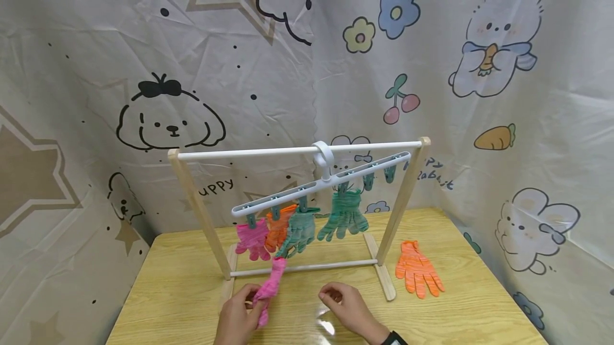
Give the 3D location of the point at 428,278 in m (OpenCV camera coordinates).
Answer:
(0.325, 0.329, 0.667)

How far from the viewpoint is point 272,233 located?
0.523 m

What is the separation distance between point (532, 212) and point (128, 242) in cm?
101.0

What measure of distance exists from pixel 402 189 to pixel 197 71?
513mm

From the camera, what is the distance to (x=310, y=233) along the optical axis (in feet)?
1.870

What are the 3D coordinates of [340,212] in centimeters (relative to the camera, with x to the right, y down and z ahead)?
(6.4, 10.4, 55.7)

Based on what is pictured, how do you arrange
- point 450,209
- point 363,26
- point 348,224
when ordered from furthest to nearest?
point 450,209
point 348,224
point 363,26

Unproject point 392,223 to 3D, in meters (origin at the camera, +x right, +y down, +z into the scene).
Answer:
(0.192, 0.135, 0.575)

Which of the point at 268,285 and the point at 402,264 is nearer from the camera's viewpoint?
the point at 268,285

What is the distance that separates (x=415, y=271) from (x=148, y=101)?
0.827 m

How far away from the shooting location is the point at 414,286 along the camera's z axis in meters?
0.649

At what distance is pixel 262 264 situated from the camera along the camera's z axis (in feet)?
2.270

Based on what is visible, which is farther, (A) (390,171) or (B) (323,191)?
(B) (323,191)

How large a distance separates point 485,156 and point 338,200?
469 millimetres

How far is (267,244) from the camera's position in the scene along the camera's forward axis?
0.560 meters

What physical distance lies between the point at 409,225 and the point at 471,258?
0.654 ft

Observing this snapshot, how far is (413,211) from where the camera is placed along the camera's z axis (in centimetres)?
90.1

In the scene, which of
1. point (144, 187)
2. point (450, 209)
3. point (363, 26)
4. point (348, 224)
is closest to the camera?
point (363, 26)

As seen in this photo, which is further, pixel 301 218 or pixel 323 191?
pixel 323 191

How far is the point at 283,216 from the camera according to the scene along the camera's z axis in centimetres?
50.4

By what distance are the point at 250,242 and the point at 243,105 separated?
34.3cm

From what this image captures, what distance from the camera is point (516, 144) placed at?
57.2 centimetres

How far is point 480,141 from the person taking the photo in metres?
0.662
